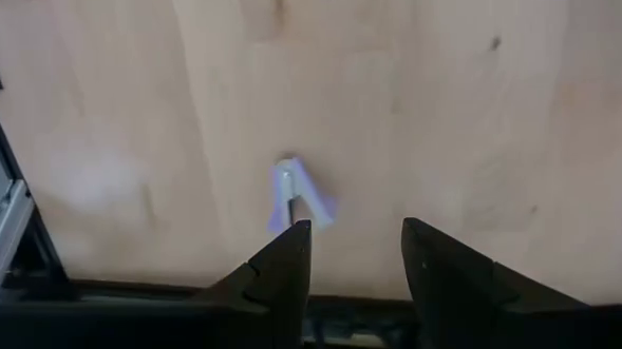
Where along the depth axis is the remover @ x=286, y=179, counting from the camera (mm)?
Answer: Approximately 247mm.
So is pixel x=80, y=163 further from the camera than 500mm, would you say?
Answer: Nope.
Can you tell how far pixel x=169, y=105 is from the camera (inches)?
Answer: Approximately 10.1in.
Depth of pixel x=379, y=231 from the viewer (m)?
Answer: Approximately 0.253m.
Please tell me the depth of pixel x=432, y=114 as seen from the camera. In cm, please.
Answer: Approximately 21.5cm.
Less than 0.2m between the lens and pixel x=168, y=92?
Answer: Nope.
